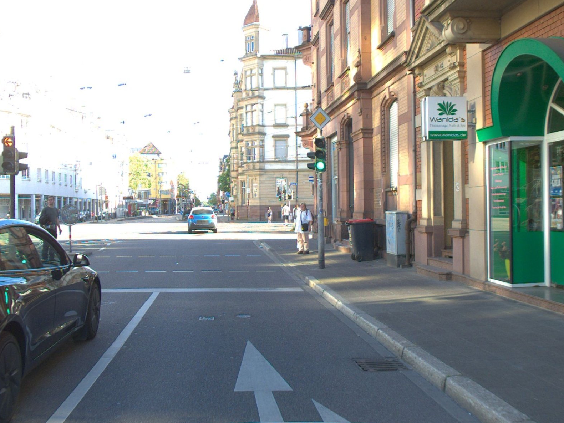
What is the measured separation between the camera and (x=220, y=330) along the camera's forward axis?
7.46 metres

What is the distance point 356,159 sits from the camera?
1775 centimetres

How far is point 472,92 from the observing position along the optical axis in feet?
33.4

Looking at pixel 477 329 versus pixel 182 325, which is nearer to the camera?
pixel 477 329

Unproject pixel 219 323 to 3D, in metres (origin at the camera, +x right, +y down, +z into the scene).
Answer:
(-0.86, 1.47, 7.96)

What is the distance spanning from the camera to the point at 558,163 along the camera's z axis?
1091 cm

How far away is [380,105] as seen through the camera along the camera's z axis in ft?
53.3

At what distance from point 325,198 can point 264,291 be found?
466 inches

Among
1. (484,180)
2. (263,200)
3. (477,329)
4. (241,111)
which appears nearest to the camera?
(477,329)

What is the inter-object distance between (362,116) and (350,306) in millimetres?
9083

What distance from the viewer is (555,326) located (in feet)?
22.8

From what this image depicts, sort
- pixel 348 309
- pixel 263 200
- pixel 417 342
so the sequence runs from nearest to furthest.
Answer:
pixel 417 342, pixel 348 309, pixel 263 200

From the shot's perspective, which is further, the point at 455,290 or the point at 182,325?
the point at 455,290

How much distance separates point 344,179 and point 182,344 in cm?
1357

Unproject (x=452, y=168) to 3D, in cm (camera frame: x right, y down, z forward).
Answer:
(368, -88, 1249)

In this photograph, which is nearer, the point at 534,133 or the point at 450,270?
the point at 534,133

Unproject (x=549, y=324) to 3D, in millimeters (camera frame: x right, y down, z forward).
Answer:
(3267, 1310, 7083)

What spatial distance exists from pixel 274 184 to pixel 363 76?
48302 millimetres

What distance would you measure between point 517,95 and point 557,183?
1433mm

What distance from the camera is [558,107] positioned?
346 inches

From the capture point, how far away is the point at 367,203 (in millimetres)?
16894

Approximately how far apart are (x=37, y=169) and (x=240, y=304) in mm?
67829

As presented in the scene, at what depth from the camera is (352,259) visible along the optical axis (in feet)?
53.3
